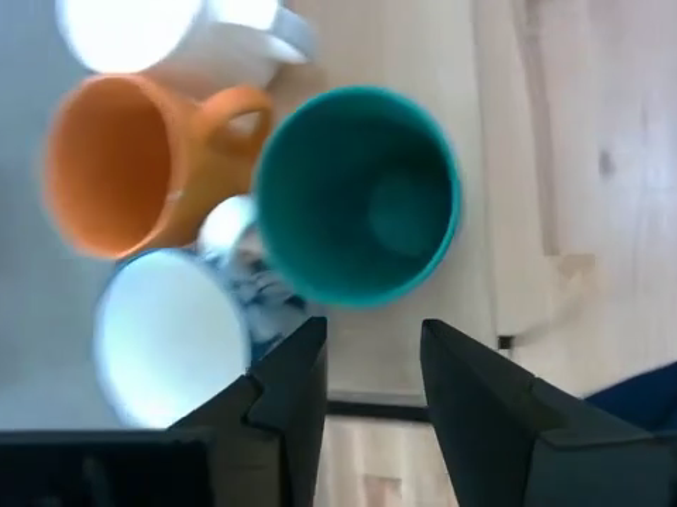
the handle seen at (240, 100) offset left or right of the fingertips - 53 mm left
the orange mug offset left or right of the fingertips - 111 mm left
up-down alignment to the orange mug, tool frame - 23 mm up
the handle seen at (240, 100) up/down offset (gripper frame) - 52 mm up
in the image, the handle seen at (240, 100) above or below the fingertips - above
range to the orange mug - 249 mm
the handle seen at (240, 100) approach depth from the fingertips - 124 mm
